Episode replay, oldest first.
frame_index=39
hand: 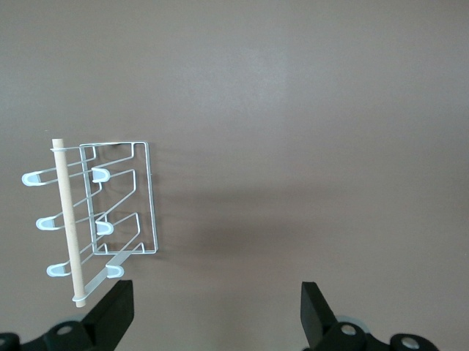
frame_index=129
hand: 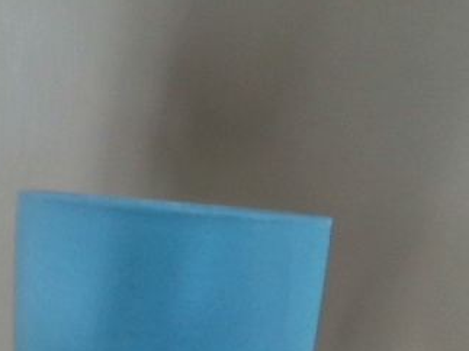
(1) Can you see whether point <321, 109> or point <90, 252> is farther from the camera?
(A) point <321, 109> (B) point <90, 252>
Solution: (A)
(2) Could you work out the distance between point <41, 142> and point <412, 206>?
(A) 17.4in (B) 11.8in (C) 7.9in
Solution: (B)
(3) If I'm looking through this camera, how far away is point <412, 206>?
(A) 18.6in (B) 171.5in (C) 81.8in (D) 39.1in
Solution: (A)
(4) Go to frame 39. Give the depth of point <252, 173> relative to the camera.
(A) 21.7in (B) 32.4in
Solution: (A)
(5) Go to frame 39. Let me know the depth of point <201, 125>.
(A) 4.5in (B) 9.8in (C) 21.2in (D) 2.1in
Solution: (C)
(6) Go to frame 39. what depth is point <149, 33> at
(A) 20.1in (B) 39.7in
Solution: (A)
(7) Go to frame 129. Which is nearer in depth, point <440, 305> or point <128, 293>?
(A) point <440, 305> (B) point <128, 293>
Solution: (B)
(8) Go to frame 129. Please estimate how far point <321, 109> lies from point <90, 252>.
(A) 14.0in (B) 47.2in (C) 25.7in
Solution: (A)
